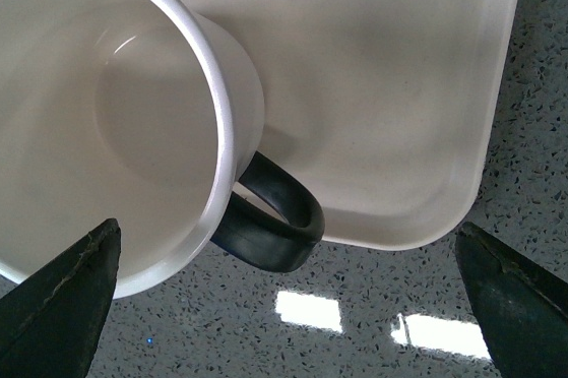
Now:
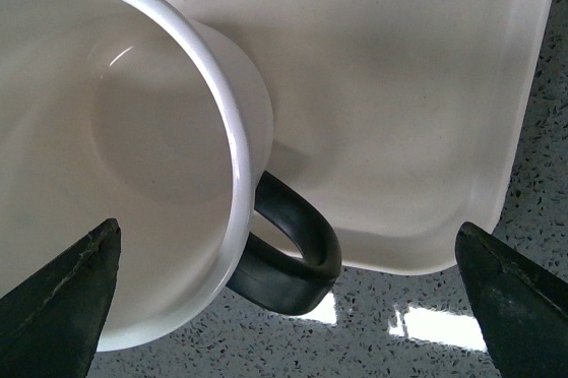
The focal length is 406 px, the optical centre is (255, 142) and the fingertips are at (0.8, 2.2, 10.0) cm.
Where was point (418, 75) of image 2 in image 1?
[399, 62]
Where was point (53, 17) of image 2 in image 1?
[61, 1]
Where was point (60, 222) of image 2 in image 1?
[66, 194]
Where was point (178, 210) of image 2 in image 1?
[175, 191]
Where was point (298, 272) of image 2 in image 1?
[282, 232]
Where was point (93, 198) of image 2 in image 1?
[97, 179]
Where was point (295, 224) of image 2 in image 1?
[283, 199]
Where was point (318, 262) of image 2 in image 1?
[302, 225]
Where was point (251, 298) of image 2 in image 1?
[240, 255]
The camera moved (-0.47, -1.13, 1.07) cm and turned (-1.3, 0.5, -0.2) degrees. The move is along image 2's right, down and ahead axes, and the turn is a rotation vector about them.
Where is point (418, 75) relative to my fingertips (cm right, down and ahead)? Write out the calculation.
Same point in image 1: (399, 62)
Lens distortion: small
Corrected for the turn = (399, 62) rotated by (1.3, -0.5, 0.2) degrees = (396, 53)
Parallax in x = 396 - 418 = -22 px
Pixels from centre = 396 - 255 = 141 px
Depth = (focal length · move right - pixels from centre · move ahead) / parallax = (406 · (-0.47) - 141 · 1.07) / (-22) = (-190.82 - 150.87) / (-22) = -341.69 / (-22) = 15.5 cm
Right of the camera = (x - centre x) · depth / focal length = (418 - 255) · 15.5 / 406 = 6.2 cm
Down from the camera = (y - centre y) · depth / focal length = (75 - 142) · 15.5 / 406 = -2.6 cm
From the fingertips = (right, down, depth) - fingertips = (6.2, -2.6, 15.5) - (0.8, 2.2, 10.0) = (5.4, -4.8, 5.5) cm
Would the fingertips close on that exact spot? no
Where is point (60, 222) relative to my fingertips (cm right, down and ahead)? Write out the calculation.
Same point in image 1: (66, 194)
Lens distortion: small
Corrected for the turn = (66, 194) rotated by (1.3, -0.5, 0.2) degrees = (62, 184)
Parallax in y = 184 - 222 = -38 px
Pixels from centre = 184 - 142 = 42 px
Depth = (focal length · move down - pixels from centre · move ahead) / parallax = (406 · (-1.13) - 42 · 1.07) / (-38) = (-458.78 - 44.94) / (-38) = -503.72 / (-38) = 13.3 cm
Right of the camera = (x - centre x) · depth / focal length = (60 - 255) · 13.3 / 406 = -6.4 cm
Down from the camera = (y - centre y) · depth / focal length = (222 - 142) · 13.3 / 406 = 2.6 cm
From the fingertips = (right, down, depth) - fingertips = (-6.4, 2.6, 13.3) - (0.8, 2.2, 10.0) = (-7.2, 0.4, 3.3) cm
Would the fingertips close on that exact spot? no
